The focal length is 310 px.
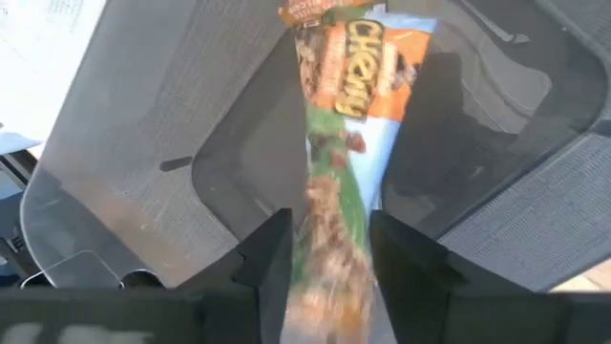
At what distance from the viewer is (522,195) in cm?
12.3

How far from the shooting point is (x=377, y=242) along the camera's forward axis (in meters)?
0.096

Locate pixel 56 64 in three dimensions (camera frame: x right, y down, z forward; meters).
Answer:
(-0.160, -0.069, 0.196)

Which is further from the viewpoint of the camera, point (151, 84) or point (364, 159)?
point (151, 84)

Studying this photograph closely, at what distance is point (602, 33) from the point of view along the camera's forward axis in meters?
0.105

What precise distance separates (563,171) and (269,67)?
129 millimetres

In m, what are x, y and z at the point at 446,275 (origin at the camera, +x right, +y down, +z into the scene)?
(0.028, 0.021, 0.061)

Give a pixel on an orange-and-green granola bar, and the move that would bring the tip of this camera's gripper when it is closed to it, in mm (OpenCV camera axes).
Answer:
[358,86], offset (2, -39, -35)

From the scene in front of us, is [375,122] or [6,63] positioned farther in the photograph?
[6,63]

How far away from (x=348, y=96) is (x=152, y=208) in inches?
6.16

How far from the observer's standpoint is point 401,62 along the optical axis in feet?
0.242

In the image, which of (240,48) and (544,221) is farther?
(240,48)

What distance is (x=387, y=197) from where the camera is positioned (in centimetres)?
14.3

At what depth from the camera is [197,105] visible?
16.8 cm

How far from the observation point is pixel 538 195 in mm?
122

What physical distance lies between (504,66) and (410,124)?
40mm

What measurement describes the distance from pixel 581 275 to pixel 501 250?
0.030 metres

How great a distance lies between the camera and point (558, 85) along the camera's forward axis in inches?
4.38
